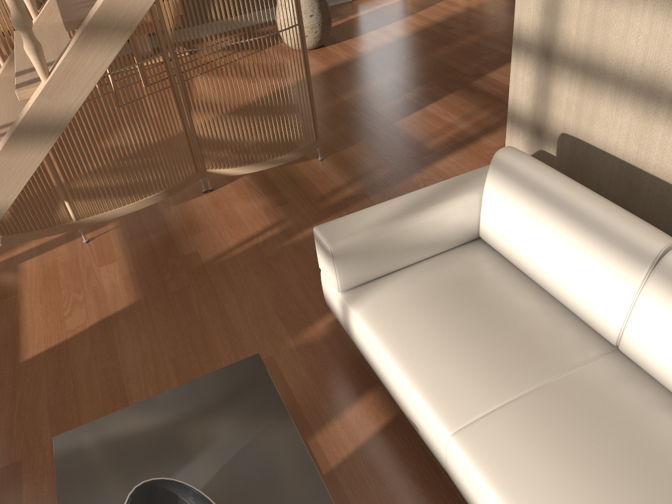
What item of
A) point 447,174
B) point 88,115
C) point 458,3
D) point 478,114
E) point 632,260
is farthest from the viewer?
point 458,3

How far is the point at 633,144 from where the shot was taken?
207 centimetres

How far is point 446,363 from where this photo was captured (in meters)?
1.79

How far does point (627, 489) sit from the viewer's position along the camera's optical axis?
1.40m

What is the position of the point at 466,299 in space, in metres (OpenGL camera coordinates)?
(0.45, -0.16, -1.99)

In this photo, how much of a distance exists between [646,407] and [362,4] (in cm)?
598

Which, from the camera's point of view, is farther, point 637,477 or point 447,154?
point 447,154

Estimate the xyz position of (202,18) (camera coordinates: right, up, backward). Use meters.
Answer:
(-1.43, 2.50, -6.21)

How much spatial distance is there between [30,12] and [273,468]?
2.16 metres

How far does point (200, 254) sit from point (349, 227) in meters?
1.24

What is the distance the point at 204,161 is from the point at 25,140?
5.38ft

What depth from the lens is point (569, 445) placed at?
151cm

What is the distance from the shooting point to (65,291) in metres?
2.95

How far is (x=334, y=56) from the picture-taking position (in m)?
5.31

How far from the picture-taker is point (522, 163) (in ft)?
6.64

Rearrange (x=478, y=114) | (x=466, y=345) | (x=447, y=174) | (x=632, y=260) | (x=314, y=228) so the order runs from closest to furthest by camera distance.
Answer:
(x=632, y=260)
(x=466, y=345)
(x=314, y=228)
(x=447, y=174)
(x=478, y=114)

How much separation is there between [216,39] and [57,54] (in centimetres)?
432

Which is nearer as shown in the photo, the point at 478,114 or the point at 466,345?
the point at 466,345

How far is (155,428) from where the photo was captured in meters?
1.83

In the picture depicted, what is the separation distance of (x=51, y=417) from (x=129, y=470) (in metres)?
0.78

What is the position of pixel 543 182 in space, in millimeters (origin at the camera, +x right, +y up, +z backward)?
(688, 230, -1932)

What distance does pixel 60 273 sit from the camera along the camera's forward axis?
3.08m

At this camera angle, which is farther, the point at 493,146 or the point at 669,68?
the point at 493,146
